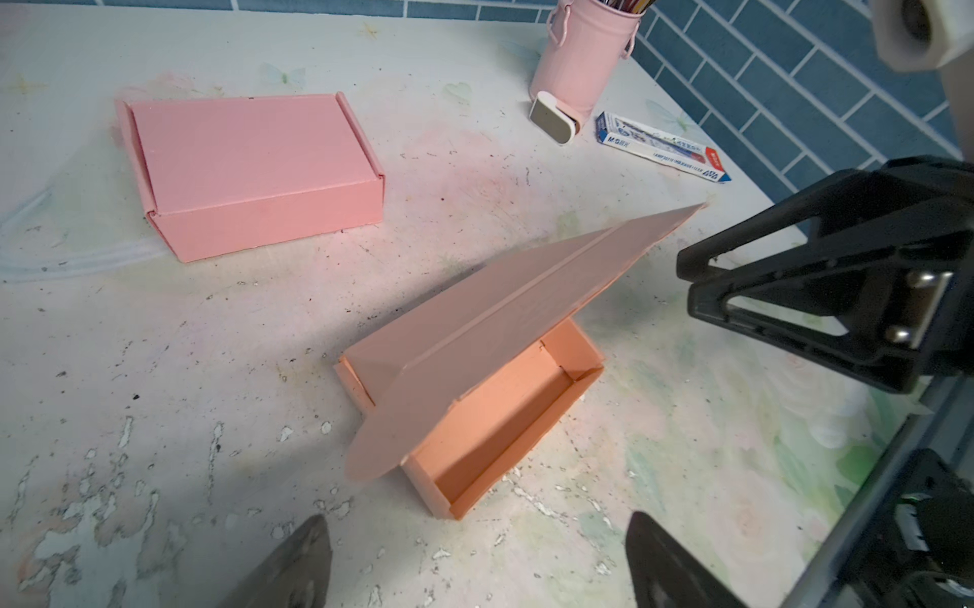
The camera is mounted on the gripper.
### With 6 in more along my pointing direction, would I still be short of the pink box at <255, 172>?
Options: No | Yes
Yes

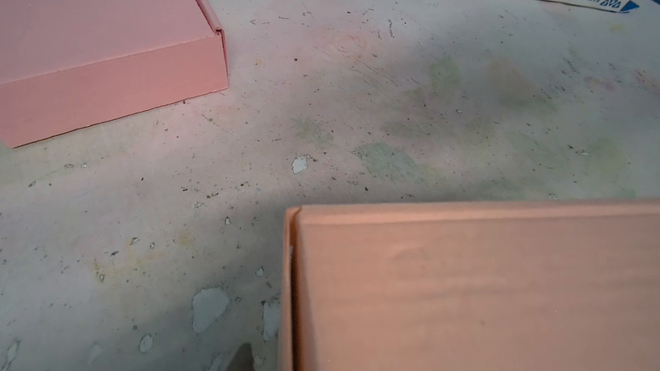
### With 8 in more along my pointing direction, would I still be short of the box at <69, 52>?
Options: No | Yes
No

